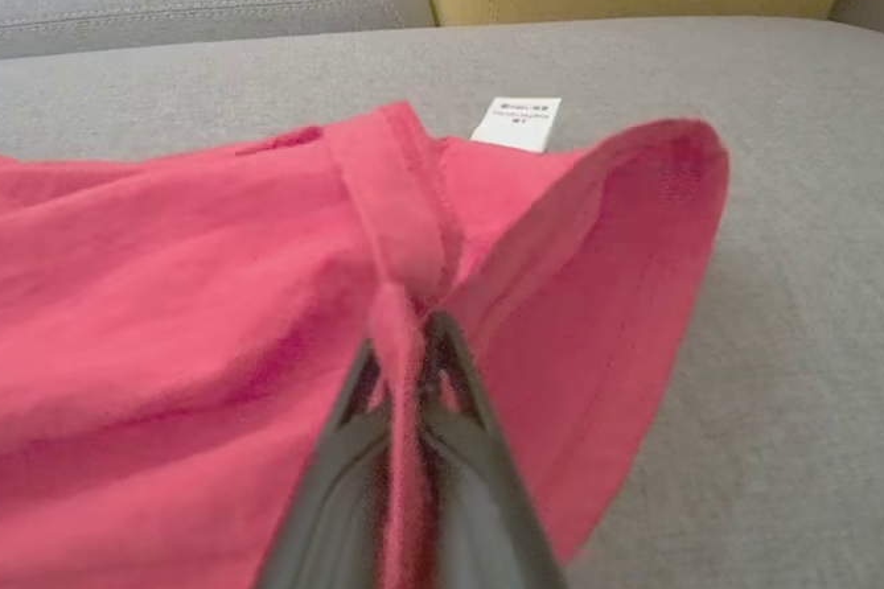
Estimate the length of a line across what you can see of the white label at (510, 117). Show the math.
True size ~ 2.8 cm
Endpoints: (487, 113), (552, 125)
Apparent size = sqrt((552 - 487)**2 + (125 - 113)**2) = 66 px
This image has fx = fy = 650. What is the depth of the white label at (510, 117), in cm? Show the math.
Distance = focal length * true size / apparent size = 650 * 2.8 / 66 = 27.6 cm
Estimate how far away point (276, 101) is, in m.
0.290
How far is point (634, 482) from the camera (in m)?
0.159
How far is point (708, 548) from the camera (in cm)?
14.9
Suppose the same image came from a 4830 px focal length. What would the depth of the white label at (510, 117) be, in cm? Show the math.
Distance = focal length * true size / apparent size = 4830 * 2.8 / 66 = 204.9 cm
